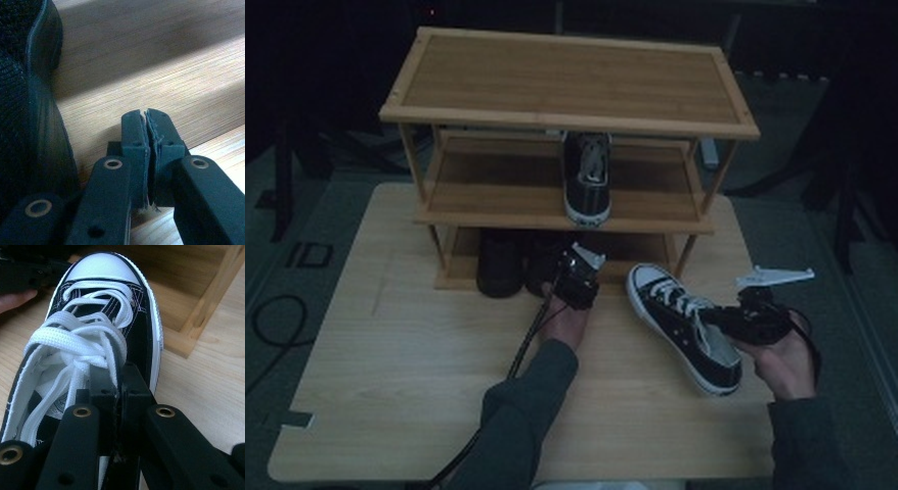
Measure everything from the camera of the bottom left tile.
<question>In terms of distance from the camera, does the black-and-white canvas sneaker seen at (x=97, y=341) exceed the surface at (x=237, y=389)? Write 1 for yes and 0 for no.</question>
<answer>0</answer>
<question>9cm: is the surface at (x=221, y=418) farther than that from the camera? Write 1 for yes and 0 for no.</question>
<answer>1</answer>
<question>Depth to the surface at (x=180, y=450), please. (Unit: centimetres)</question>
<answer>5.9cm.</answer>
